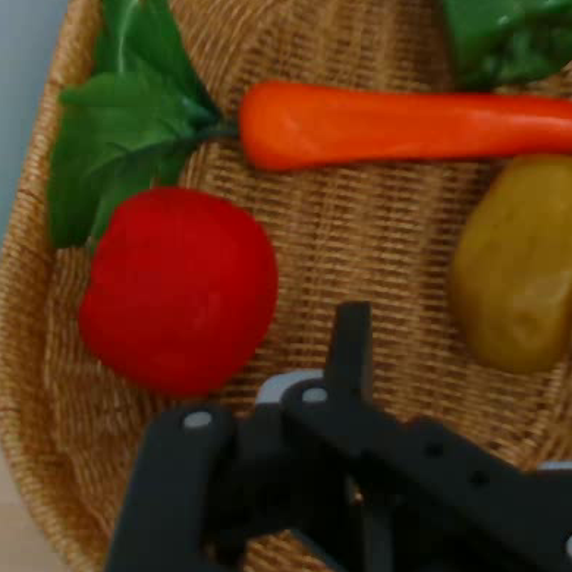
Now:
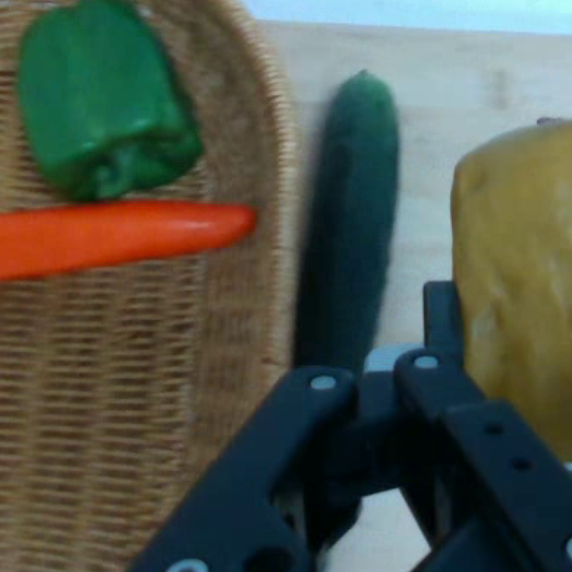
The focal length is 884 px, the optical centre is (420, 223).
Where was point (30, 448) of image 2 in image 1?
[410, 319]
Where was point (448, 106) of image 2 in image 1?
out of view
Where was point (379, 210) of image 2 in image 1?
out of view
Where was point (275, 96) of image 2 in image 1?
out of view
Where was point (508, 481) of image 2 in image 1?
on the gripper
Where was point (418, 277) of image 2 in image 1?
out of view
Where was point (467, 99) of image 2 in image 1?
out of view
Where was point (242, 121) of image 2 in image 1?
out of view
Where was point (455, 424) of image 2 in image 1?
on the gripper
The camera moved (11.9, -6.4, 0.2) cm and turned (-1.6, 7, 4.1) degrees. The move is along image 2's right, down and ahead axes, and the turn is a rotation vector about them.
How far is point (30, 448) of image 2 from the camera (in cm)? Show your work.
In image 1: (410, 319)
Lens distortion: small
Without the rotation = (410, 319) rotated by (1.6, -7, -4.1) degrees = (308, 299)
Parallax in x = 308 − 30 = 278 px
Pixels from centre = 308 − 420 = -112 px
Depth = (focal length × move right − pixels from centre × move ahead) / parallax = (884 × 11.9 − (-112) × 0.2) / 278 = (10519.6 − (-22.4)) / 278 = 10542 / 278 = 37.9 cm
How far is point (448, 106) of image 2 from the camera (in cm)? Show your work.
In image 1: out of view, so can't triangulate
Depth by eye ≈ 45.7 cm
